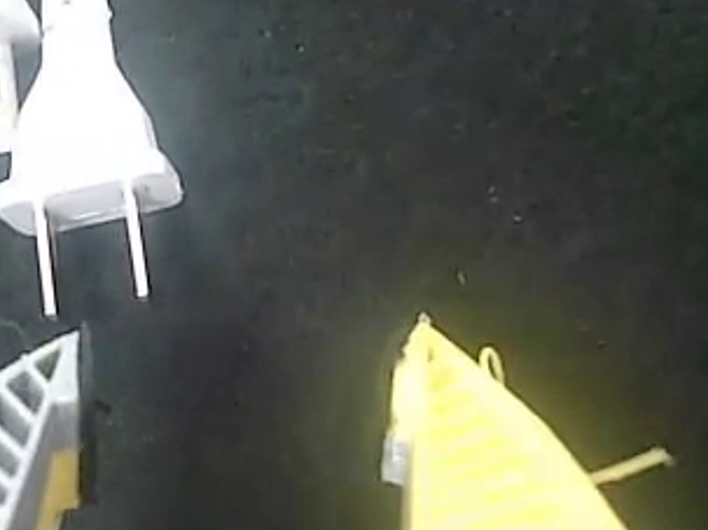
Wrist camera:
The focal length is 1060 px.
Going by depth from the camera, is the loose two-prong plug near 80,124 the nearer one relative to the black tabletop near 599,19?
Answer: Yes.
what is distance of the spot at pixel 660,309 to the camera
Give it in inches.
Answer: About 6.1 inches.
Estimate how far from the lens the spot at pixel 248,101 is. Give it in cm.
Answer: About 15.3 centimetres.
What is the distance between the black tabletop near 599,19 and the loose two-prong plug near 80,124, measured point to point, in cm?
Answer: About 7.8 centimetres.
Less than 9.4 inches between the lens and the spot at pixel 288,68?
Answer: Yes.
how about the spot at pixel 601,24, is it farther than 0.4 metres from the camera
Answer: No.
